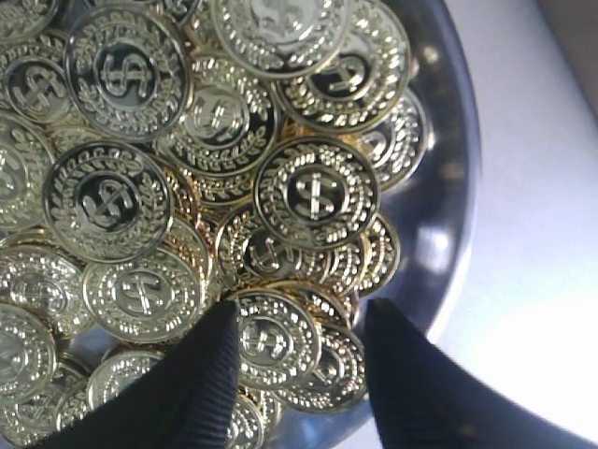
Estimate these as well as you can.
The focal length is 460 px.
1. What distance is there between pixel (375,282) and pixel (47,37)?
A) 6.7cm
B) 10.4cm
C) 4.3cm
B
2. What's the z-distance of pixel (77,234) from the camera?
A) 49.4cm
B) 24.8cm
C) 6.3cm
D) 12.5cm
D
3. Pixel (55,318) is how far from the camera?
A) 13.4cm
B) 6.8cm
A
4. Looking at this photo, what's the depth of pixel (376,157)?
A) 11.6cm
B) 25.1cm
A
5. distance from pixel (376,157) to pixel (293,354)?
A) 4.1cm
B) 6.3cm
C) 2.7cm
B
6. Would you say pixel (47,37) is behind pixel (293,354), depth-wise, from the camera's view?
A) Yes
B) No
B
